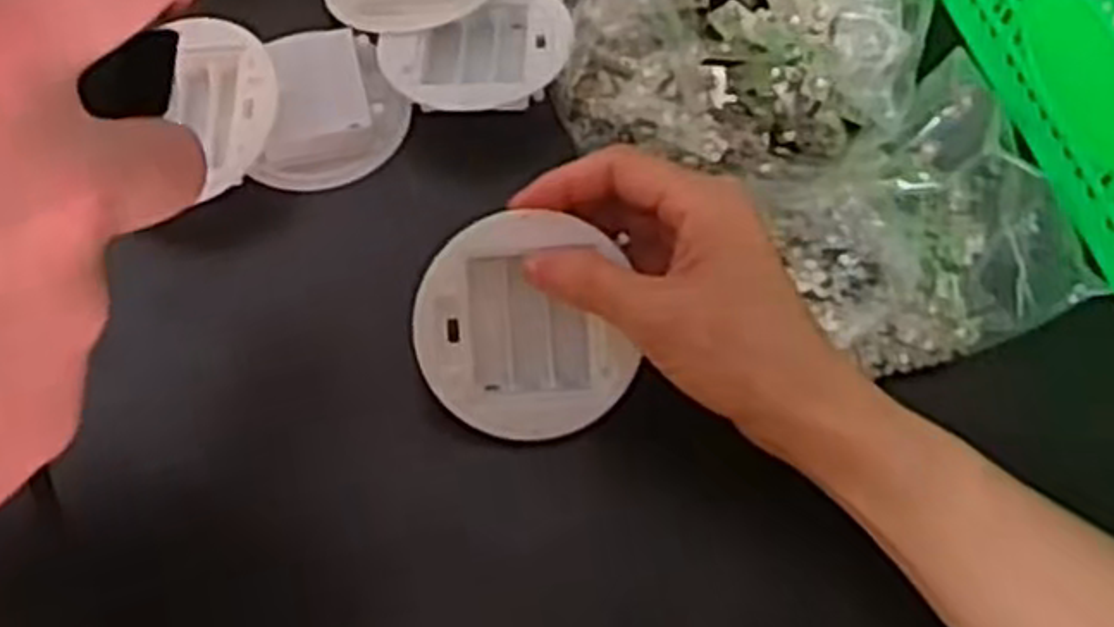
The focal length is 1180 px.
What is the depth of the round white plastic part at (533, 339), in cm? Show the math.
Endpoints: (526, 209), (526, 443)
Physical span ≈ 9.1 cm
Apparent span = 443 − 209 = 234 px
Depth = focal length × physical span ÷ apparent span = 1180 × 9.1 ÷ 234 = 45.9 cm
